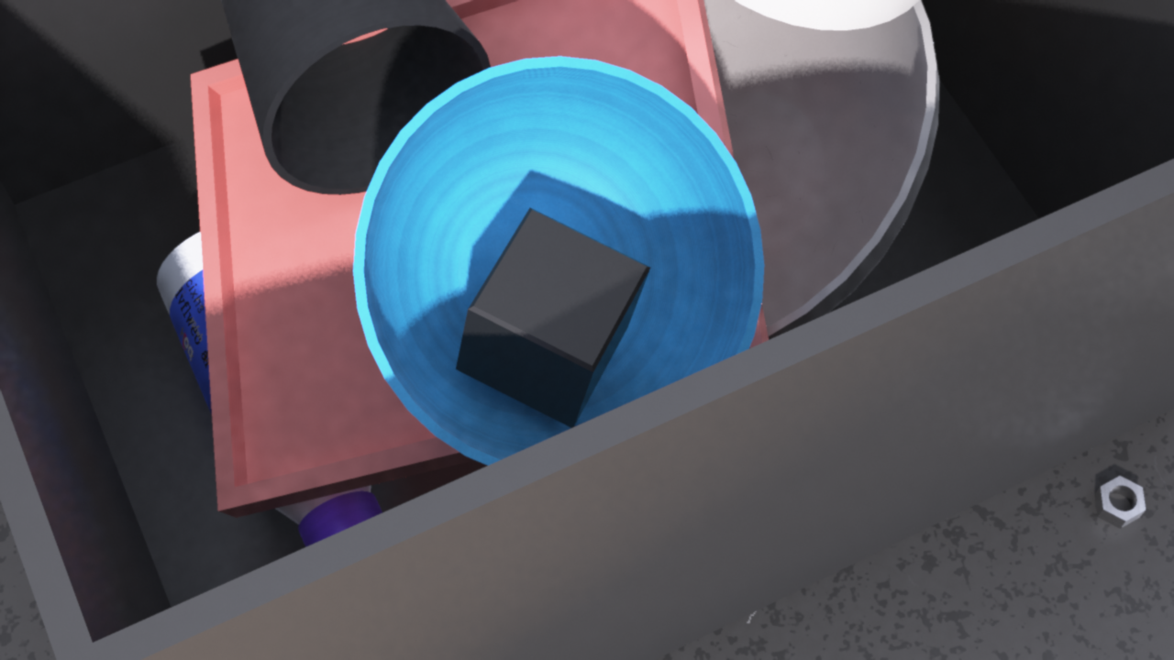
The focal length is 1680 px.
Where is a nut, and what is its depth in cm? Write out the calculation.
Position in the image: (1127, 492)
Opposite edges: (1098, 490), (1142, 513)
Size in pixels = sqrt((1142 - 1098)^2 + (513 - 490)^2) = 50 px
Real size: about 1.8 cm
Depth = focal length * real size / size in pixels = 1680 * 1.8 / 50 = 60.5 cm
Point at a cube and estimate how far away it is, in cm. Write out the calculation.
Position in the image: (550, 317)
Opposite edges: (508, 395), (589, 236)
Size in pixels = sqrt((589 - 508)^2 + (395 - 236)^2) = 178 px
Real size: about 5.6 cm
Depth = focal length * real size / size in pixels = 1680 * 5.6 / 178 = 52.9 cm
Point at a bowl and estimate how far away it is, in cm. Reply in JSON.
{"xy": [581, 176], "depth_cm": 54.8}
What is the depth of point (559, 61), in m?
0.504
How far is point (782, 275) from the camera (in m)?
0.624
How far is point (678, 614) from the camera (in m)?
0.579
